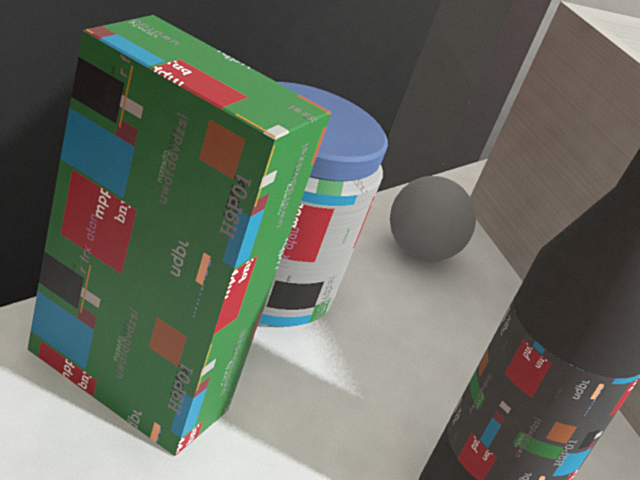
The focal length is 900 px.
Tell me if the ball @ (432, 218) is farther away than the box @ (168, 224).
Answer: Yep
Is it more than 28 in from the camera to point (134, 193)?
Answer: Nope
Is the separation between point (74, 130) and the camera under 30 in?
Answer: Yep
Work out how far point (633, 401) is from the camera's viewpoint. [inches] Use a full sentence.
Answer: Looking through the camera, point (633, 401) is about 20.8 in away.
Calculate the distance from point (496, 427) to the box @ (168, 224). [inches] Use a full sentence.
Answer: The straight-line distance between point (496, 427) and the box @ (168, 224) is 6.4 in.
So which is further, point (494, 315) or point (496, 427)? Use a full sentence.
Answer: From the camera's viewpoint, the farther of point (494, 315) and point (496, 427) is point (494, 315).
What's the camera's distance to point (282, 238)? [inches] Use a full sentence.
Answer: From where the picture was taken, point (282, 238) is about 14.9 in away.
